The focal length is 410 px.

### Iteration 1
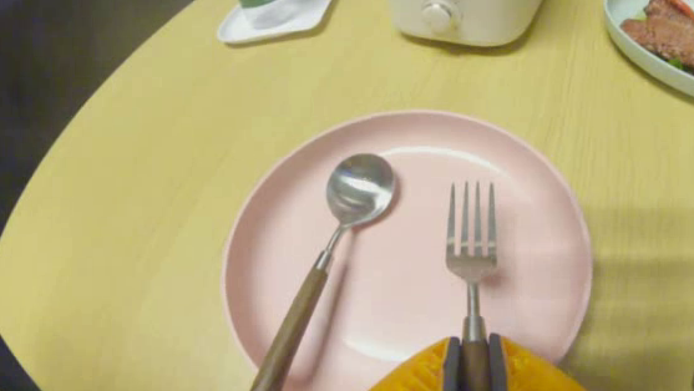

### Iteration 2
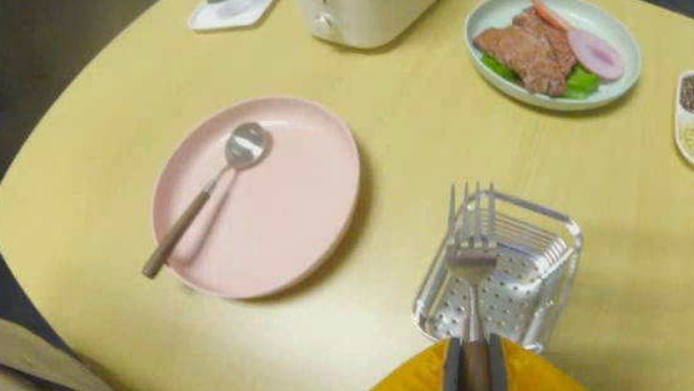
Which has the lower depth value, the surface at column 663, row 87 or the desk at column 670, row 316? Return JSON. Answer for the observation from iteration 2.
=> {"estimate": "desk at column 670, row 316"}
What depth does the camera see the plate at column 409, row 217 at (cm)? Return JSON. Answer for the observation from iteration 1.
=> {"estimate_cm": 25.3}
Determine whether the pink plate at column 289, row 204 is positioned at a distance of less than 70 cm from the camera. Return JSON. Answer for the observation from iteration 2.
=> {"estimate": true}
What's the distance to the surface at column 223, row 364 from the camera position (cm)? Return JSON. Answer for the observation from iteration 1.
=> {"estimate_cm": 24.3}
